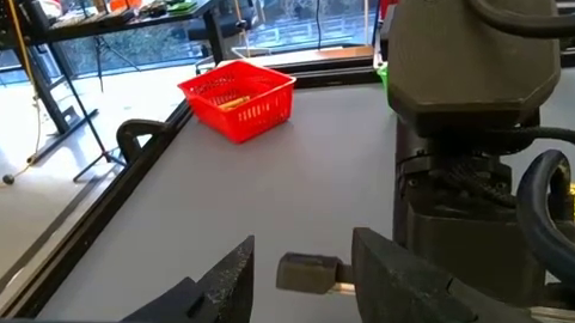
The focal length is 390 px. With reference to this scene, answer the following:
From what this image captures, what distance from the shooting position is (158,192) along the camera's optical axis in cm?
44.3

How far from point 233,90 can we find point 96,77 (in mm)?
3586

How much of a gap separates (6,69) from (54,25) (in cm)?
193.5

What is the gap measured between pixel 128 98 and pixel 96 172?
1.119 metres

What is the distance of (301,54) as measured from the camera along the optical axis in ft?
2.462

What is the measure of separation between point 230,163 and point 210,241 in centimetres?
13.4

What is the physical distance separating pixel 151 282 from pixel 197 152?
8.54 inches

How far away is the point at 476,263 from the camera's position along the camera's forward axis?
0.158 metres

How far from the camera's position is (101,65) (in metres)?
3.591

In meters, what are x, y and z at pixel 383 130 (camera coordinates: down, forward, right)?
(-0.036, 0.481, 0.115)

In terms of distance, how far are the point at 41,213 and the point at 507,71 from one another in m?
2.342

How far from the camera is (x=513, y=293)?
154mm

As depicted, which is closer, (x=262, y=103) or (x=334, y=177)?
(x=334, y=177)

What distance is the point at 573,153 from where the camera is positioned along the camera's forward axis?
39.3 cm

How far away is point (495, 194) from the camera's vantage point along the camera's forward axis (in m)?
0.173

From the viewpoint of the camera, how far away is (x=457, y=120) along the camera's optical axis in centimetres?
16.3

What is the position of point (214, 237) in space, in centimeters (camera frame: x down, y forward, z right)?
(7.3, 36.6, -7.1)

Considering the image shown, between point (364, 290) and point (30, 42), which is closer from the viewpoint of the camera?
point (364, 290)

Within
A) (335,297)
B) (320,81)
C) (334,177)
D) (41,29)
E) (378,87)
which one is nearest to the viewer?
(335,297)

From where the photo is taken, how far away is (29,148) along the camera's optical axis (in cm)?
268.9

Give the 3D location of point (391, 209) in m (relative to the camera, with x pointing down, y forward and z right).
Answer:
(0.045, 0.360, 0.094)

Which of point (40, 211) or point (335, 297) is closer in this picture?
point (335, 297)

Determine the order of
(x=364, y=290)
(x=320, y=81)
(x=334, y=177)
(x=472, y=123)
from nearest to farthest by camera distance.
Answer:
1. (x=364, y=290)
2. (x=472, y=123)
3. (x=334, y=177)
4. (x=320, y=81)
